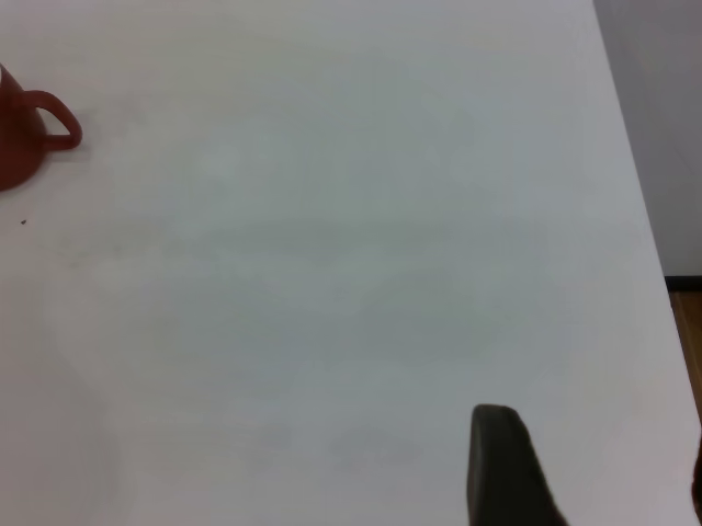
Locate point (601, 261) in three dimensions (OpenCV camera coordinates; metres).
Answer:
(0.217, -0.006, 0.568)

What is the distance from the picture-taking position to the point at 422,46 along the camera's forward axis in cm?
68.5

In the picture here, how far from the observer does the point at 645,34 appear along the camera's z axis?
94.1 cm

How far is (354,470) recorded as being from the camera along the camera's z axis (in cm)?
47.4

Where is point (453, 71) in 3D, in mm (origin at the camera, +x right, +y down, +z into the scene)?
(108, -197, 669)

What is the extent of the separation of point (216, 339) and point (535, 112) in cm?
37.3

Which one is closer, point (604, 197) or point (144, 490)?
point (144, 490)

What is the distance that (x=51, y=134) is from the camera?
60.5cm

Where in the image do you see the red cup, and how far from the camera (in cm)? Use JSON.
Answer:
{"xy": [17, 144], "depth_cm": 55.6}

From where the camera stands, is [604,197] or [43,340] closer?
[43,340]

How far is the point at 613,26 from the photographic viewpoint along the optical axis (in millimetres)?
928

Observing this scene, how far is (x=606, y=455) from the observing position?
48.7 centimetres

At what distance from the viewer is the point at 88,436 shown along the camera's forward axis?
479 millimetres

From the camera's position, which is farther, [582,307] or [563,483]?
[582,307]

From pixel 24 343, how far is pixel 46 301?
0.04 metres

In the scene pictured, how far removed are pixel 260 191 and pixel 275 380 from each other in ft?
0.58

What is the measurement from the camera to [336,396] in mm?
500

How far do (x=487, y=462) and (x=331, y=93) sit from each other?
583mm
